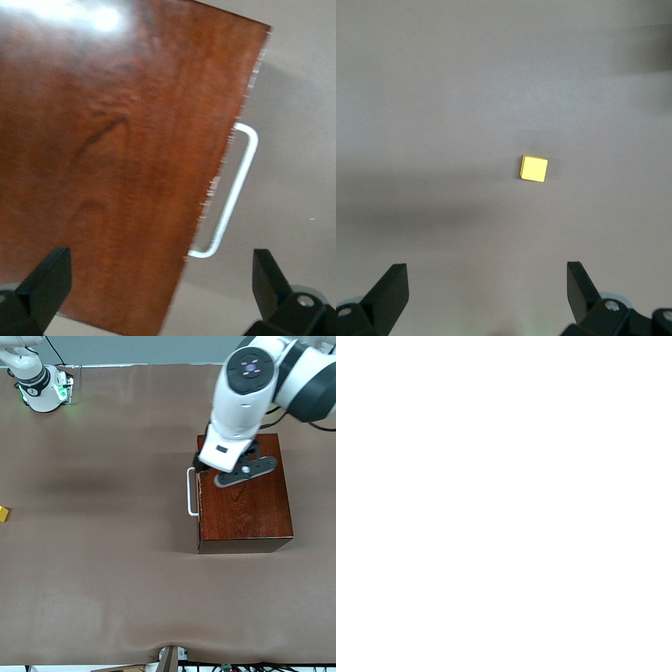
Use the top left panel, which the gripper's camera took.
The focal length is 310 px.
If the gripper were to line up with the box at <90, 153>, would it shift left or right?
Left

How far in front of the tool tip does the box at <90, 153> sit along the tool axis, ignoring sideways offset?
133 millimeters

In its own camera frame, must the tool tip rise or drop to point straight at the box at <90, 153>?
Up

